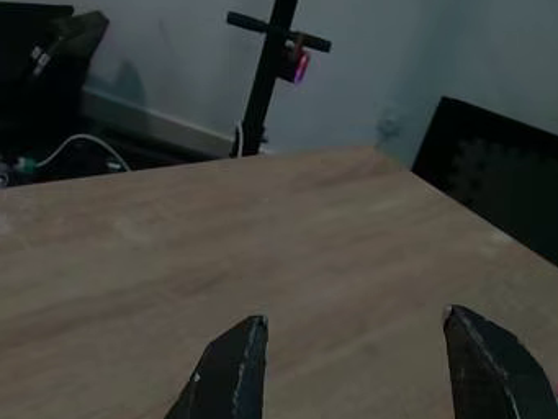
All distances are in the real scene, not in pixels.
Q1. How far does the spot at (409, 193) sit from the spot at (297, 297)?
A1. Looks like 26.9 centimetres.

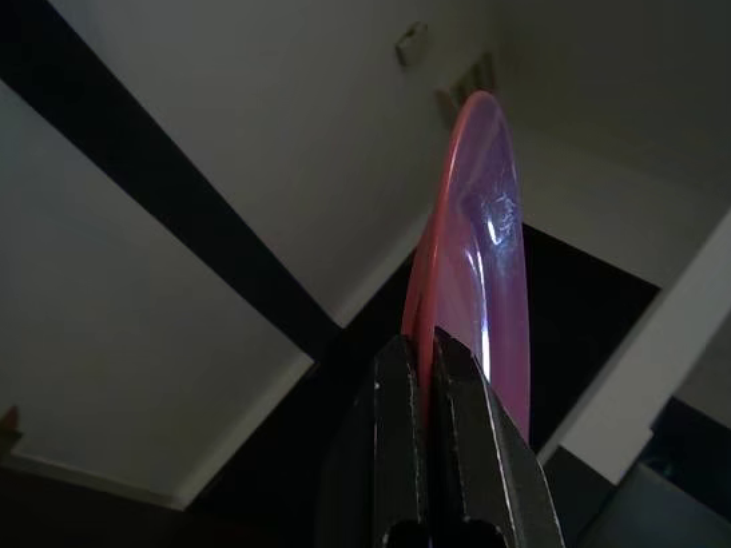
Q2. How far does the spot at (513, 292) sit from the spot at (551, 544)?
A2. Looks like 16.9 centimetres.

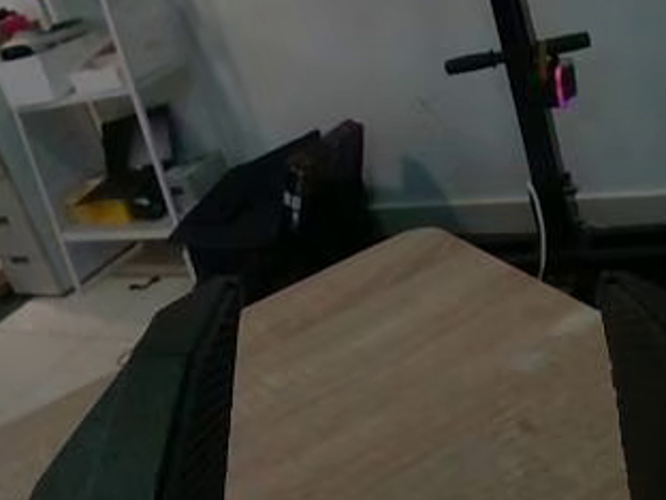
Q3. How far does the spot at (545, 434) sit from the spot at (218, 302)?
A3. Looks like 38.6 centimetres.

